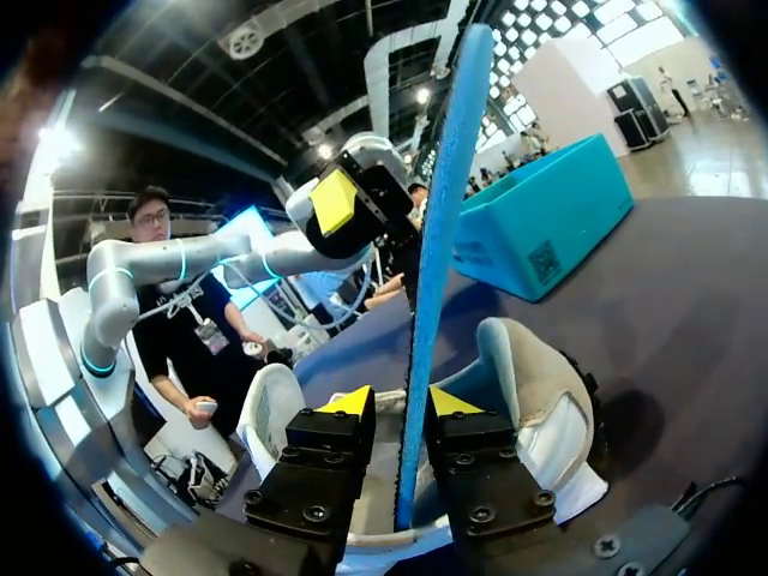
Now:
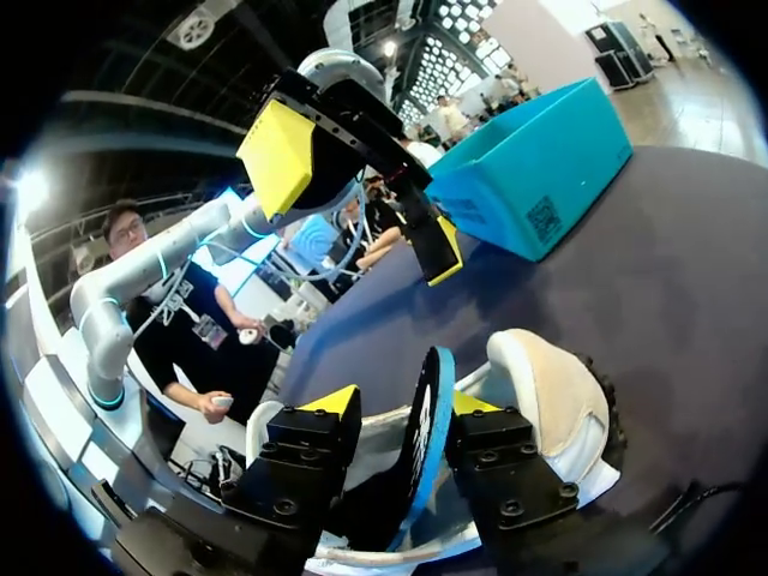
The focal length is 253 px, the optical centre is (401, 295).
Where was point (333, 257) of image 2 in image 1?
[341, 294]
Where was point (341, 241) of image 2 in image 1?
[352, 280]
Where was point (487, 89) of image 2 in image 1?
[511, 147]
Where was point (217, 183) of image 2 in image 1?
[241, 200]
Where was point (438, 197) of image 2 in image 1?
[451, 240]
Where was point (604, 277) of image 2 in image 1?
[595, 313]
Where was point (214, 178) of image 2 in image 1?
[238, 194]
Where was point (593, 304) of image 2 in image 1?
[583, 335]
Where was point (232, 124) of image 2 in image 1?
[264, 145]
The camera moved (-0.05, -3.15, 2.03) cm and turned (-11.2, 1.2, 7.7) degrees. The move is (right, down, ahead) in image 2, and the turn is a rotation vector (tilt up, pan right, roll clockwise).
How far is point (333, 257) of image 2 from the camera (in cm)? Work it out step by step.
In image 1: (341, 294)
Lens distortion: small
Without the rotation = (341, 294) rotated by (11.2, -1.2, -7.7) degrees = (331, 253)
Parallax in y = 253 - 257 = -4 px, too small to triangulate
Depth by eye ≈ 269.3 cm
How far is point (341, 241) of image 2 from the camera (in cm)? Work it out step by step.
In image 1: (352, 280)
Lens distortion: small
Without the rotation = (352, 280) rotated by (11.2, -1.2, -7.7) degrees = (340, 237)
Parallax in y = 237 - 241 = -4 px, too small to triangulate
Depth by eye ≈ 260.2 cm
